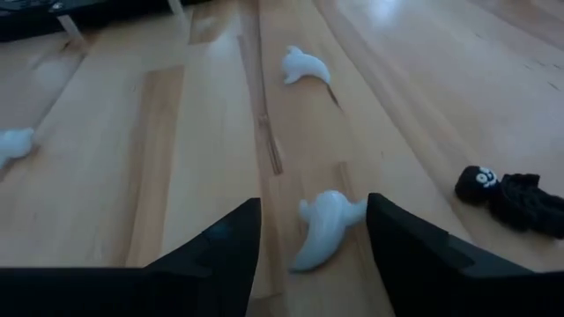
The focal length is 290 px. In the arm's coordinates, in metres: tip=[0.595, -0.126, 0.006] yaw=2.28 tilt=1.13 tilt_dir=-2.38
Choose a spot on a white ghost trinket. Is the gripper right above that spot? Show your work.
White ghost trinket: at (324, 227)
Spot straight below the gripper: (312, 209)
Offset right in the image ≈ 0.003 m
Offset up in the image ≈ -0.008 m
Image right, in the arm's axes = (cos(yaw), sin(yaw)) = (cos(2.28), sin(2.28)) = (-0.651, 0.759)
Image up, in the arm's axes = (-sin(yaw), cos(yaw)) = (-0.759, -0.651)
Move = offset right × image right + offset up × image up = 0.003 × (-0.651, 0.759) + (-0.008) × (-0.759, -0.651) = (0.004, 0.007) m
Goal = tip + move = (0.595, -0.126) + (0.004, 0.007) = (0.599, -0.119) m
Length of the move = √(0.004² + 0.007²) = 0.008 m
Lined up (within 0.02 m)? 0.008 < 0.02, so yes
